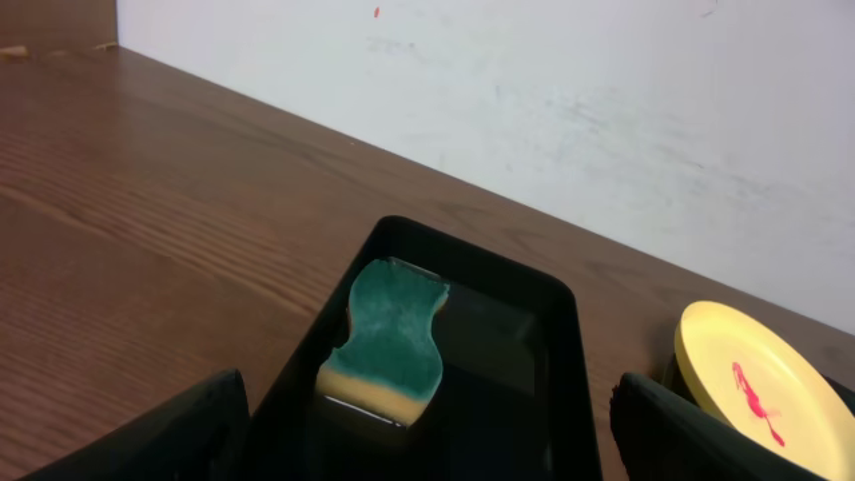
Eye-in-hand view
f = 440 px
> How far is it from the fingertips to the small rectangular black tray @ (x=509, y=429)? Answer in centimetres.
Close to 22.8 centimetres.
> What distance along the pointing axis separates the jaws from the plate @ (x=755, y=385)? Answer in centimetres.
That'd be 22.7 centimetres.
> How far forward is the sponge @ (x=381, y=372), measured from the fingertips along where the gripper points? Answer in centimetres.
Still 13.1 centimetres.
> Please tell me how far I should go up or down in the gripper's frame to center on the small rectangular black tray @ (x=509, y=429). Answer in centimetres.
It's 17.3 centimetres down.
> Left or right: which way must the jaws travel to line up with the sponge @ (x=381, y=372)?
Left, as far as I can tell.
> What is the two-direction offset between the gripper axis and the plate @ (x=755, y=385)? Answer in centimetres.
Go 30.1 centimetres right and 22.2 centimetres down.
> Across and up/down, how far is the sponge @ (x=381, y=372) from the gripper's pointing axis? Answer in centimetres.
Move 2.9 centimetres left and 11.5 centimetres down.
